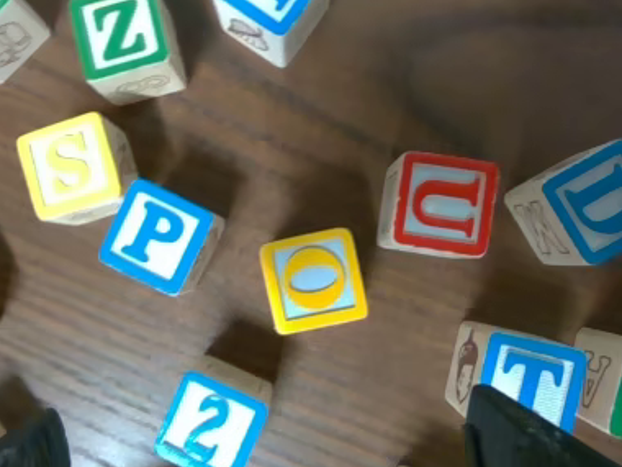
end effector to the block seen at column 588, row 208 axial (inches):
3
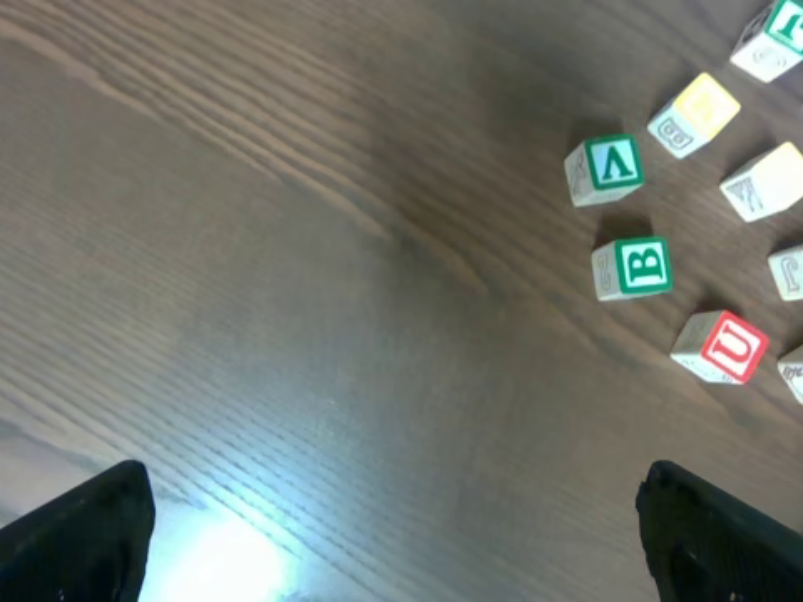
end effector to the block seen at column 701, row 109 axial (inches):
10
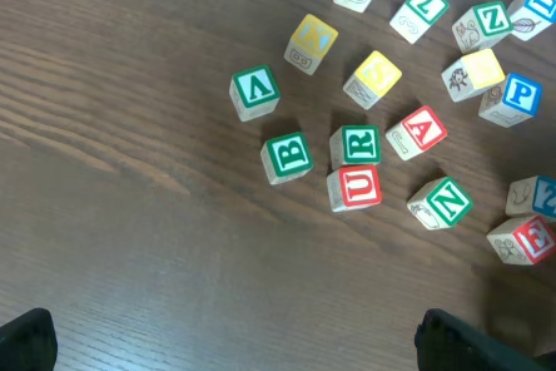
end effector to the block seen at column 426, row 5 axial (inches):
12
